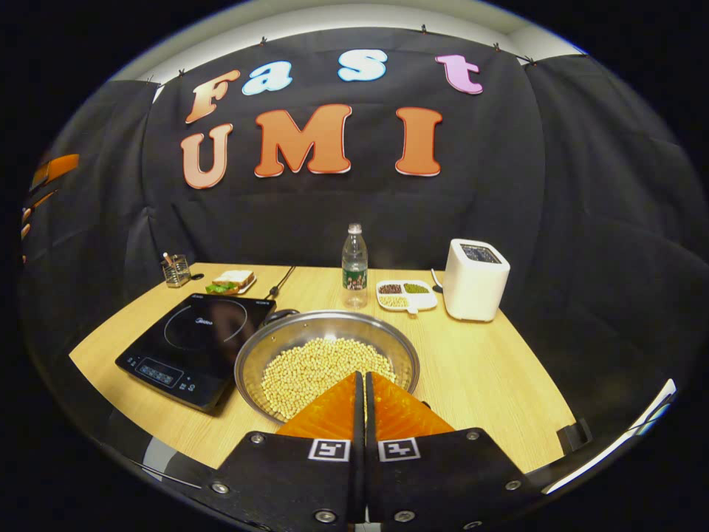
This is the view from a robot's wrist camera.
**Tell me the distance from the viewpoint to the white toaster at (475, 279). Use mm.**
477mm

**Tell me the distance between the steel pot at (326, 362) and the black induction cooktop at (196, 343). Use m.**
0.270m

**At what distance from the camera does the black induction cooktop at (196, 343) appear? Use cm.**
37.4cm

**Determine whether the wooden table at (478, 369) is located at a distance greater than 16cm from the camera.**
Yes

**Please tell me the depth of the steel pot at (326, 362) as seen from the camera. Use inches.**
15.1in

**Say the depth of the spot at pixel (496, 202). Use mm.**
791mm

